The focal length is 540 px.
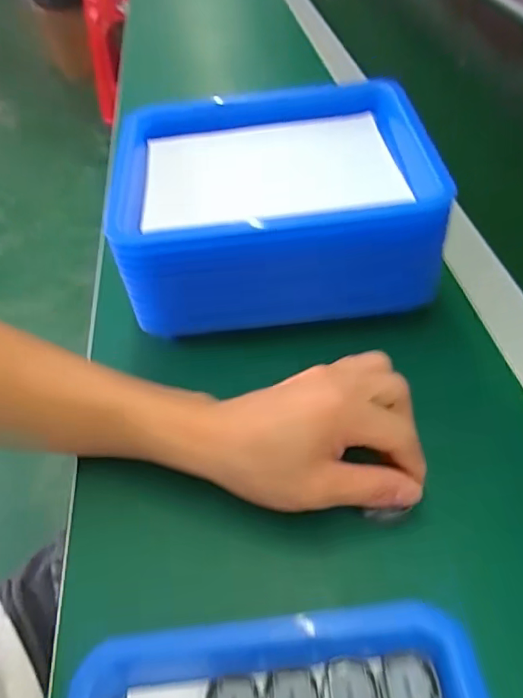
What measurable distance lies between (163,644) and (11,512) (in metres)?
0.922

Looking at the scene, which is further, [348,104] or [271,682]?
[348,104]

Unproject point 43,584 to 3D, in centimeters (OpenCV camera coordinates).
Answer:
(-15.6, 16.8, 38.3)

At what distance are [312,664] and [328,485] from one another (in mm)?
80

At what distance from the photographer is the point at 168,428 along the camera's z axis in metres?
0.288

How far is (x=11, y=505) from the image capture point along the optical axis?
1037 millimetres

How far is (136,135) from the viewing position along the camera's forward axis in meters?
0.424

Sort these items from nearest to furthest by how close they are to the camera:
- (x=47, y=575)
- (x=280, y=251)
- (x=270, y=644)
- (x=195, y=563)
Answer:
(x=270, y=644) < (x=195, y=563) < (x=280, y=251) < (x=47, y=575)

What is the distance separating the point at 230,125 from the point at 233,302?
0.514ft

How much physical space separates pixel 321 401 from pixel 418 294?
0.142 m

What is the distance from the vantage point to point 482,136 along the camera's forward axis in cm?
166.9

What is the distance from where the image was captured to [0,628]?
1.188 ft

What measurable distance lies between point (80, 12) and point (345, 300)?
8.774ft

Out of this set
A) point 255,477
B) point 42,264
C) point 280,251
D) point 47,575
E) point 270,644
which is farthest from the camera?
point 42,264

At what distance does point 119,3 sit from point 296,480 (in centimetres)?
237.0

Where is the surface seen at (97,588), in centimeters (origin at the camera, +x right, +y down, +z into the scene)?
(-8.9, 13.1, 29.1)

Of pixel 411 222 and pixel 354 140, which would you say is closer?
pixel 411 222

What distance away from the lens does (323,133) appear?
0.444m

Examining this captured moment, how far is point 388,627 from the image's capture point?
23.8 centimetres

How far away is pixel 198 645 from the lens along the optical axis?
24.1 centimetres

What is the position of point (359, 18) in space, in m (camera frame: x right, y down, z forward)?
(0.221, -0.749, 1.214)

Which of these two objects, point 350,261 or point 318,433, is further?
point 350,261

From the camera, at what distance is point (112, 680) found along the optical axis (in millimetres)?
240
